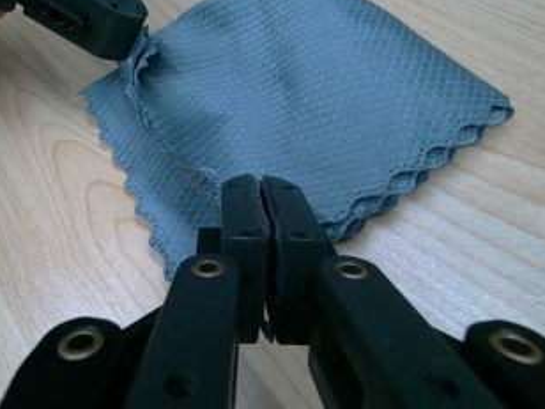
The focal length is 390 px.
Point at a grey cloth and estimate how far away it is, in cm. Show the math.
Location: (287, 85)
Edges: (138, 200), (414, 35)
Size in pixels = √((414 - 138)² + (200 - 35)²) = 322 px
Real size ≈ 10.5 cm
Distance = focal length · real size / size in pixels = 390 · 10.5 / 322 = 12.7 cm
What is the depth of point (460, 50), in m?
0.149
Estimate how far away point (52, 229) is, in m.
0.142
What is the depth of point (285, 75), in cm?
13.6
